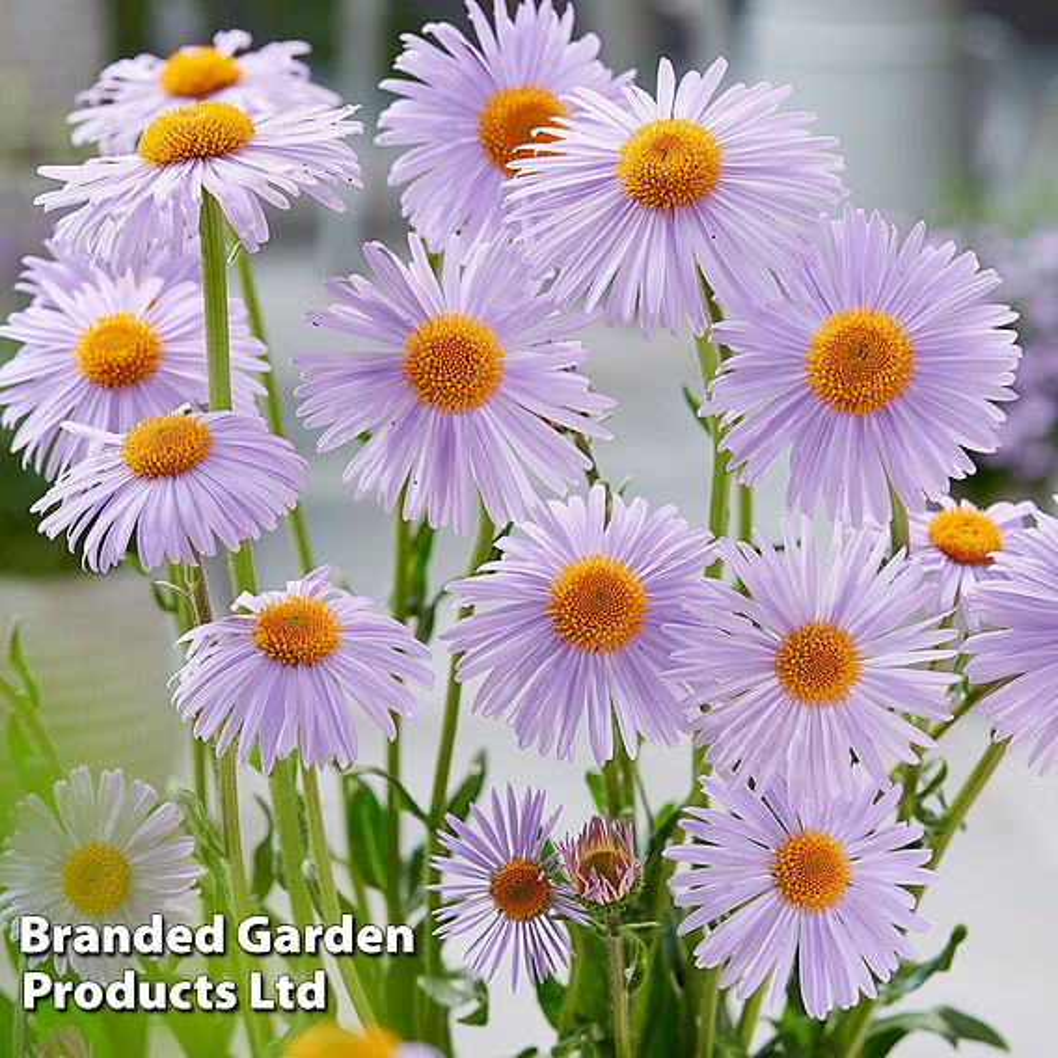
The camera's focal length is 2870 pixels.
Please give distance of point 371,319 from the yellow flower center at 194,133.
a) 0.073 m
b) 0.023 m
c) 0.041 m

c)

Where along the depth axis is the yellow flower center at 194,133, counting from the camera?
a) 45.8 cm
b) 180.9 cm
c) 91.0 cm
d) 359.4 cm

a)

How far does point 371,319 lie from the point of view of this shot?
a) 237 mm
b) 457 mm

b)

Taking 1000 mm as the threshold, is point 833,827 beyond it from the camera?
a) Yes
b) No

b)

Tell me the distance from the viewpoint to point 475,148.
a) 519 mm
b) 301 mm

a)

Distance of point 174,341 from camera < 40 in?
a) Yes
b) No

a)

